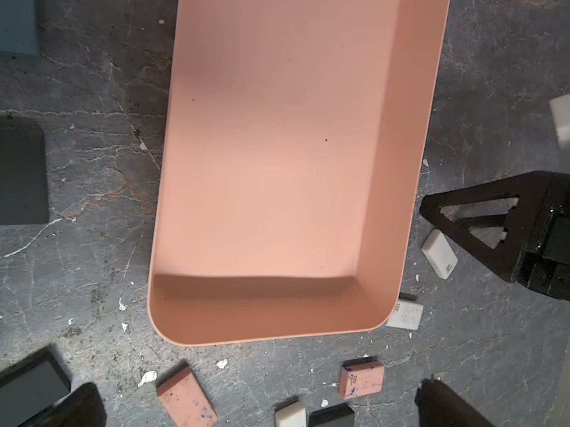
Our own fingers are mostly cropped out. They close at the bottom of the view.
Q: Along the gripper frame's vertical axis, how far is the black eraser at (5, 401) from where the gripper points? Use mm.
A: 69 mm down
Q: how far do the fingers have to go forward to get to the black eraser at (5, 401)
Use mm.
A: 50 mm
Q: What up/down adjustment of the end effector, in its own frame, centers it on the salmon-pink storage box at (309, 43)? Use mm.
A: 90 mm up
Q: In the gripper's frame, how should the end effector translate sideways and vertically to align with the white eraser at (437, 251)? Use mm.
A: 173 mm right, then 79 mm down
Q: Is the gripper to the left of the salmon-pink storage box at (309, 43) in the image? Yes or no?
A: Yes
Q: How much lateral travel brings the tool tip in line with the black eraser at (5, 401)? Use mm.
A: 136 mm left
